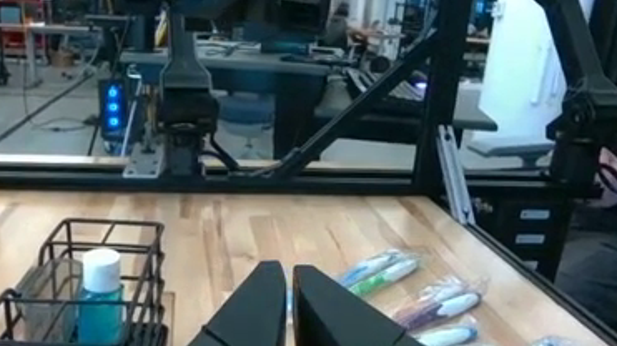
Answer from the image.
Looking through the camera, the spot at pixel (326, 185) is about 81 centimeters away.
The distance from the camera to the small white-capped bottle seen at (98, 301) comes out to 28 centimeters.
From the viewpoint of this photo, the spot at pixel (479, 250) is 68 centimeters away.
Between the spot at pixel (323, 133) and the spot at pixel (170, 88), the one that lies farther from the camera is the spot at pixel (323, 133).
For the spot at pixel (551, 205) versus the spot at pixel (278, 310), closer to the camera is the spot at pixel (278, 310).
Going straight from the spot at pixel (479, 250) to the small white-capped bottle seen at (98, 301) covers 51 centimeters.
